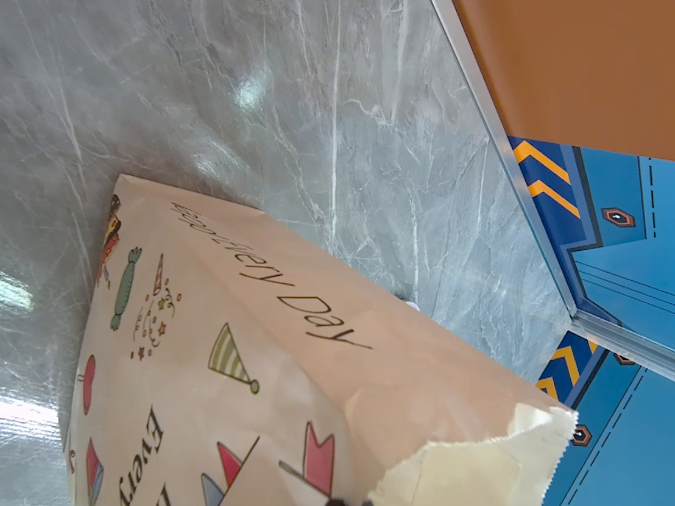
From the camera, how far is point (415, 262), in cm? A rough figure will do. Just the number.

50

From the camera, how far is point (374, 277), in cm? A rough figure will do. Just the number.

46

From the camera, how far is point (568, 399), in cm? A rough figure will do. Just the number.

88

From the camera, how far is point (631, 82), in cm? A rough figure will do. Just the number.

38

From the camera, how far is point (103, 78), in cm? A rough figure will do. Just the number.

27

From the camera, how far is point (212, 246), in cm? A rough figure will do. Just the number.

18

